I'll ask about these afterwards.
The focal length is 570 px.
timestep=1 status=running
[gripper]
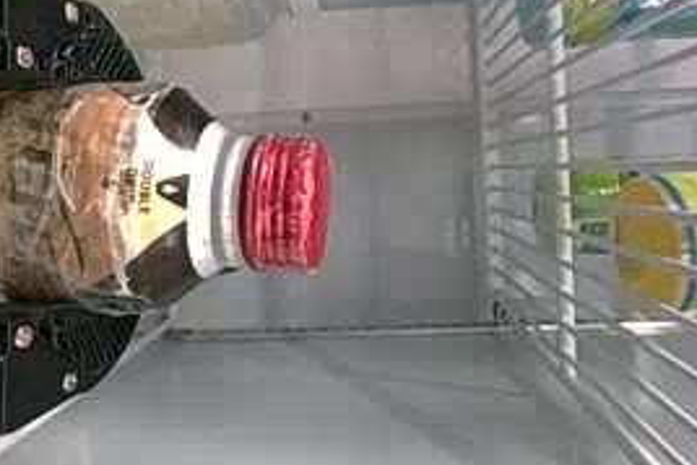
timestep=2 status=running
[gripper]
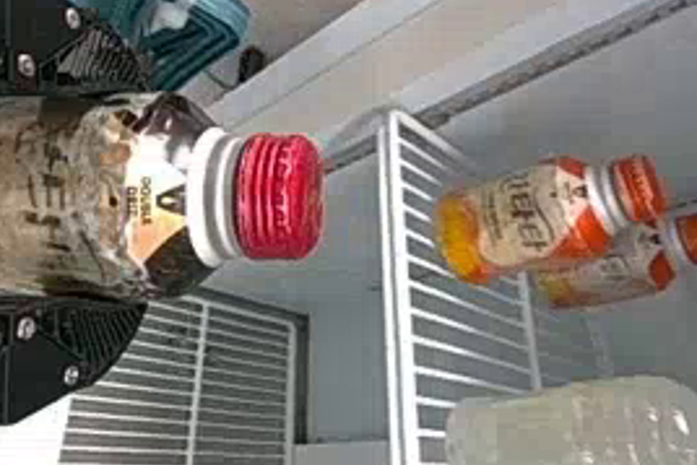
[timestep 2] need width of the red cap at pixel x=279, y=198 2.7 centimeters
